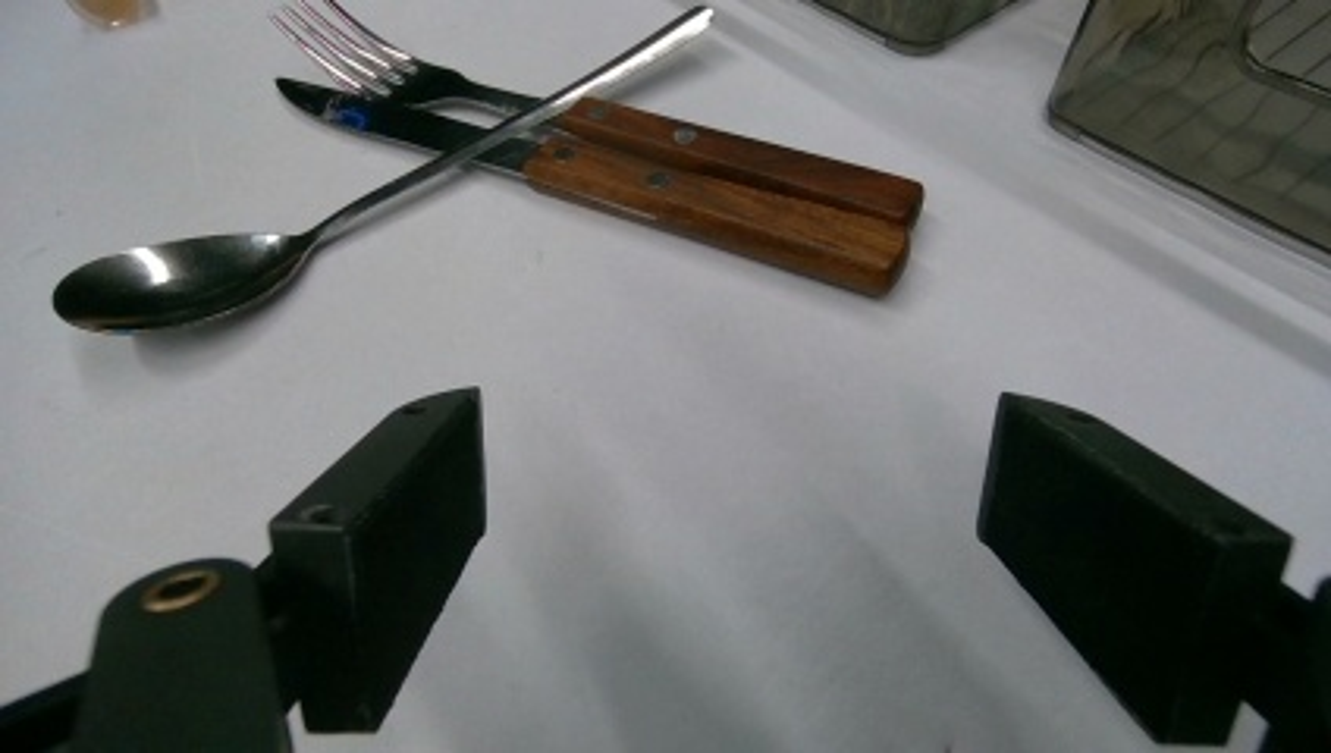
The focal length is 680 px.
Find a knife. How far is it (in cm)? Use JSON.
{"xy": [842, 246], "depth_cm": 14.9}
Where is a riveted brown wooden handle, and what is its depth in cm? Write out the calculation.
Location: (682, 145)
Endpoints: (562, 114), (921, 205)
Span in the image = sqrt((921 - 562)**2 + (205 - 114)**2) = 370 px
Real span ~ 9.7 cm
Distance = focal length * real span / span in the image = 680 * 9.7 / 370 = 17.8 cm
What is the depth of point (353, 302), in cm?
16.3
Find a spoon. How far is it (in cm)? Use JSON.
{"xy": [174, 283], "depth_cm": 15.9}
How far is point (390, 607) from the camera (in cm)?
6.8
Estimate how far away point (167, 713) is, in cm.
4.5
